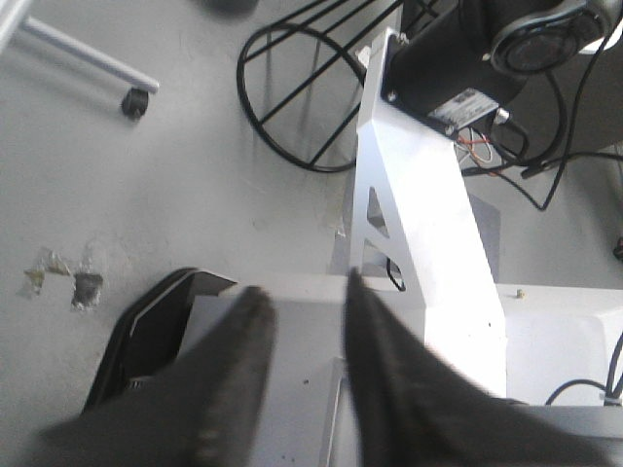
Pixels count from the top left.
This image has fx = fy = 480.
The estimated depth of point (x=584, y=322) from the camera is 0.52 m.
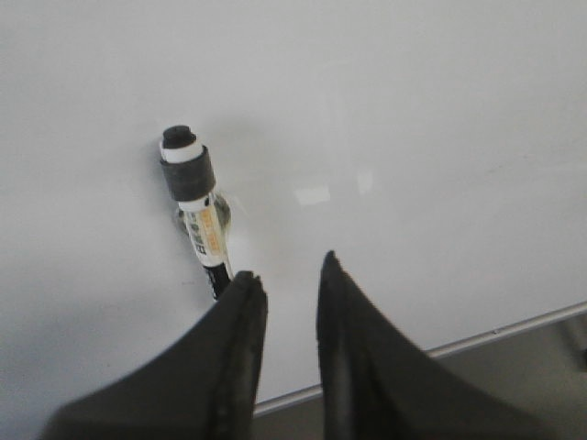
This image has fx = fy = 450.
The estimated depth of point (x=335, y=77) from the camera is 0.24 m.
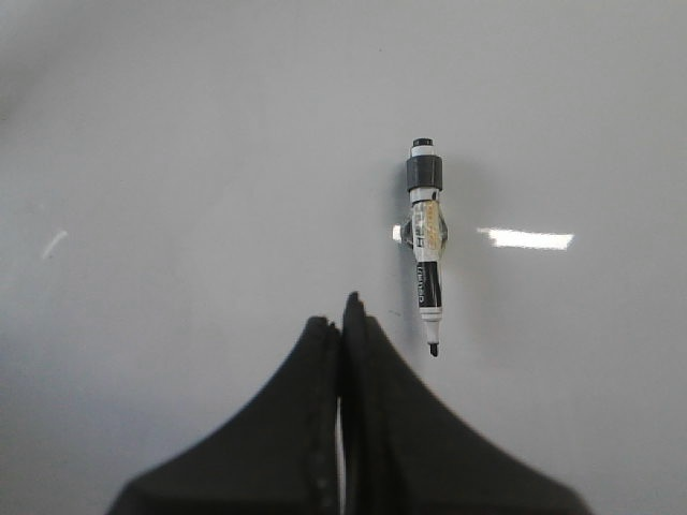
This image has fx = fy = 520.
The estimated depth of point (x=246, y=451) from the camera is 0.07 m.
